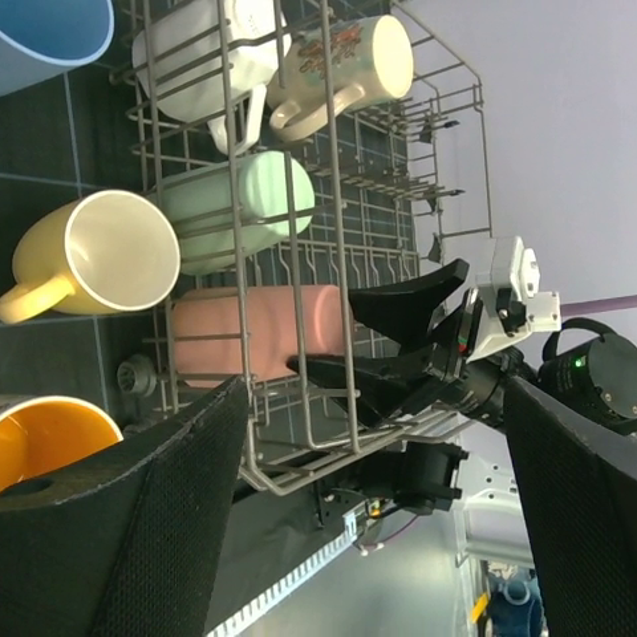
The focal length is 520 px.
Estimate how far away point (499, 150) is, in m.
0.866
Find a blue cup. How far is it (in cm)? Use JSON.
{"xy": [44, 39], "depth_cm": 33.5}
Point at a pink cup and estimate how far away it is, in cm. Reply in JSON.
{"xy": [206, 312], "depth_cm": 39.3}
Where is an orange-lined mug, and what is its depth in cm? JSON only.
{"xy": [17, 438], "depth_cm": 35.2}
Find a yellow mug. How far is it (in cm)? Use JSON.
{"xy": [100, 255], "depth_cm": 39.5}
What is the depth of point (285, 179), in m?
0.336
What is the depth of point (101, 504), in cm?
7.0
